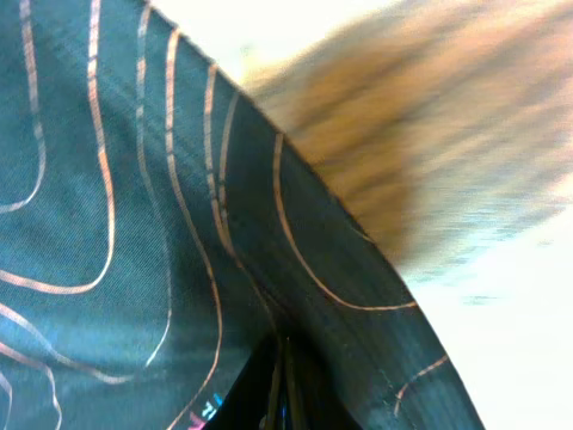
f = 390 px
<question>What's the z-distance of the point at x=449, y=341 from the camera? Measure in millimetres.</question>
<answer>90 mm</answer>
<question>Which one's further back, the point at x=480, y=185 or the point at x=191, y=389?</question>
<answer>The point at x=191, y=389</answer>
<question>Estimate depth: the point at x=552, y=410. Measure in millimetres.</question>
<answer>93 mm</answer>
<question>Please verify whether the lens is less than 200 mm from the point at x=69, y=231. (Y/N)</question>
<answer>Y</answer>
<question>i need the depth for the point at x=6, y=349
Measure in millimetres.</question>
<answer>108 mm</answer>
